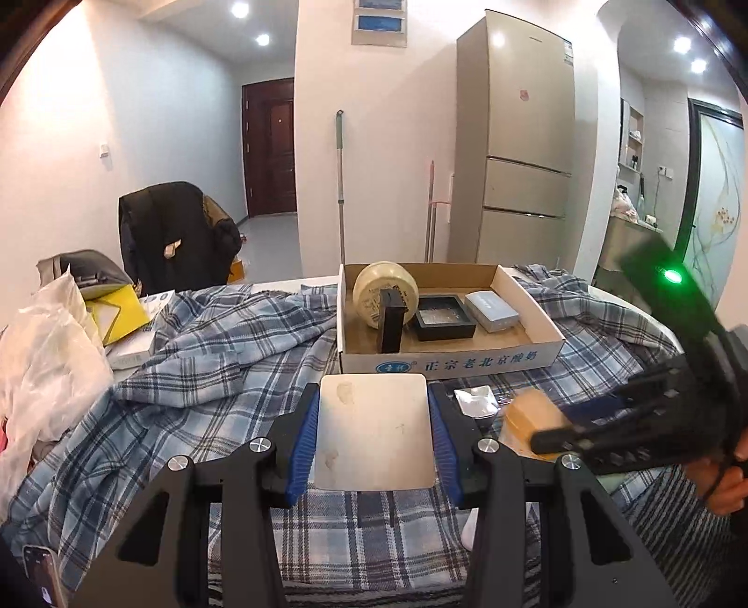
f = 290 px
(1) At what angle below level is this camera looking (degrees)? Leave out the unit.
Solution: 31
